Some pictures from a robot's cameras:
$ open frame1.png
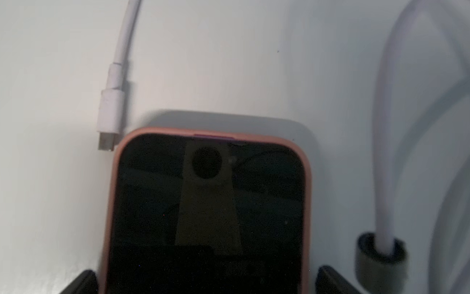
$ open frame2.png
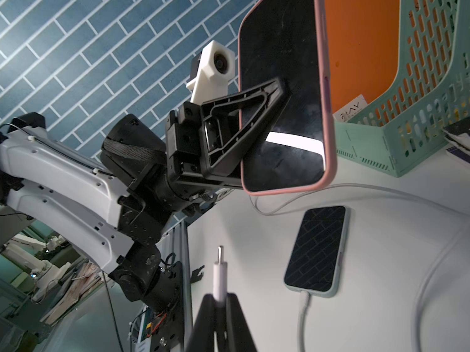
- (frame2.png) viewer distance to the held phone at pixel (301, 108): 139mm
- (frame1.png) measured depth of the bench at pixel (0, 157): 90mm
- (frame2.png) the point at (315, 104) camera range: 132mm
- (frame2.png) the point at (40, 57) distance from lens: 497mm
